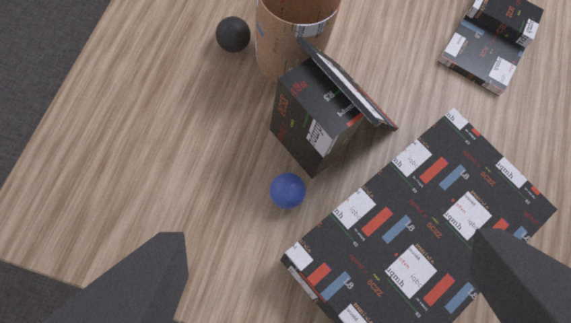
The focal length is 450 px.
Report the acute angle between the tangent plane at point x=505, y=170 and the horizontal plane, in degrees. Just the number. 0
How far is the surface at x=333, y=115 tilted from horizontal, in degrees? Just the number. 0
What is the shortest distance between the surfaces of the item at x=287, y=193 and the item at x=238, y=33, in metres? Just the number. 0.17
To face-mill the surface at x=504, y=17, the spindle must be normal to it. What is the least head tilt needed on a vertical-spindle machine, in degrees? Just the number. 13
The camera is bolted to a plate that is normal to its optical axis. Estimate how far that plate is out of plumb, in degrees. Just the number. 69
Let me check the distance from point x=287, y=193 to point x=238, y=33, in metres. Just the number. 0.20
